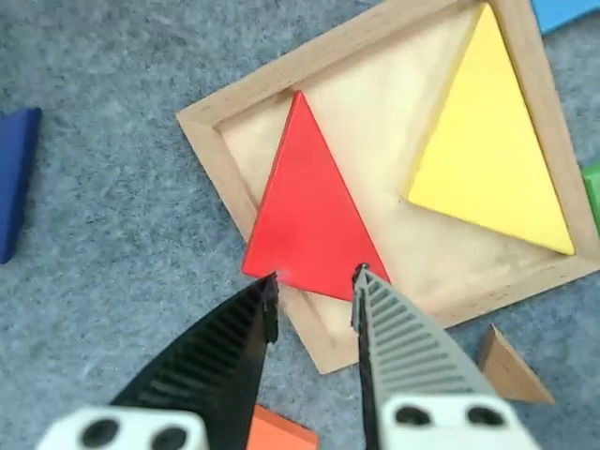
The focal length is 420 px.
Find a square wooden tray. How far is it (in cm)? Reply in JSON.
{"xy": [371, 77], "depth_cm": 15.1}
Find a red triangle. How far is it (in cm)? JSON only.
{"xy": [309, 236], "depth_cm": 15.9}
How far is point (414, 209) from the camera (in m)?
0.166
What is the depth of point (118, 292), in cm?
18.4
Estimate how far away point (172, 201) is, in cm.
17.0
